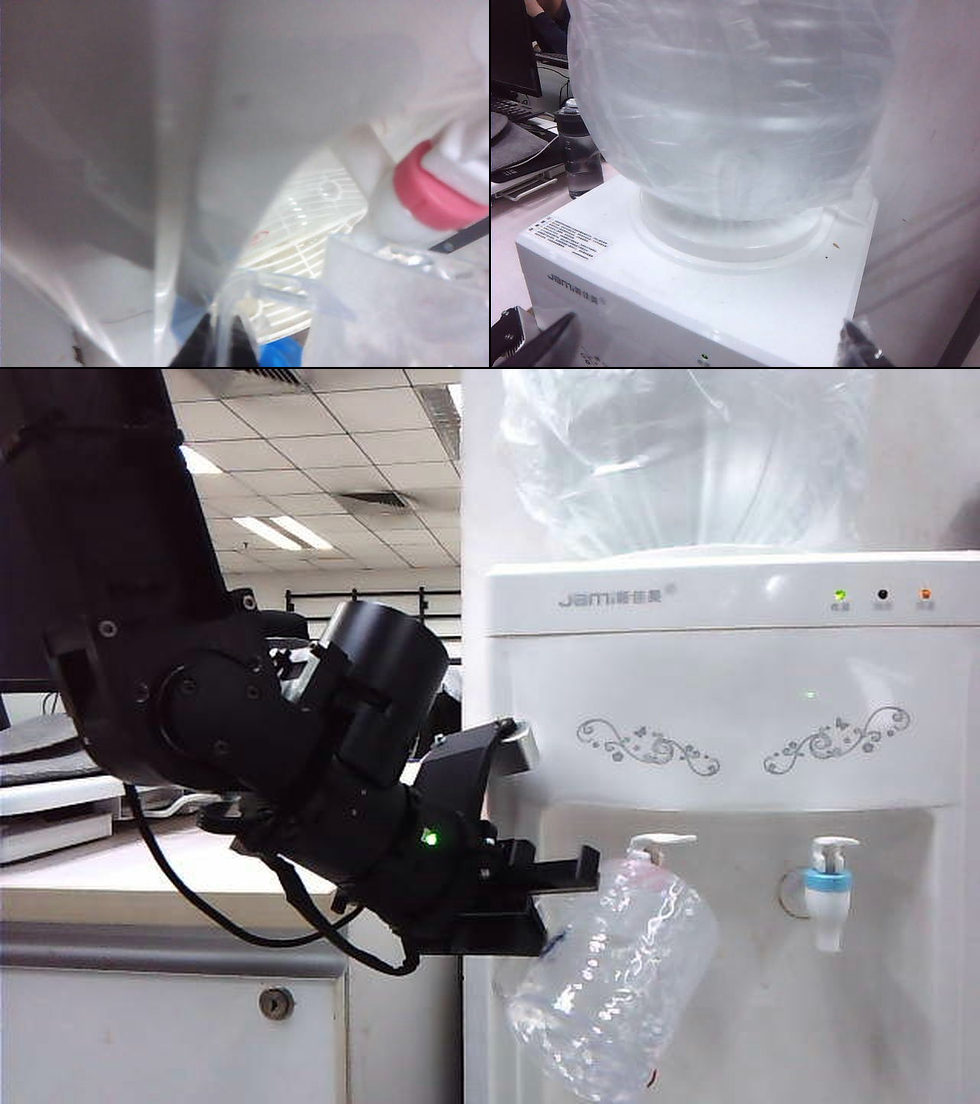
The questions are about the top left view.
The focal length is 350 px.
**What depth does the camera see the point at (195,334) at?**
approx. 3.3in

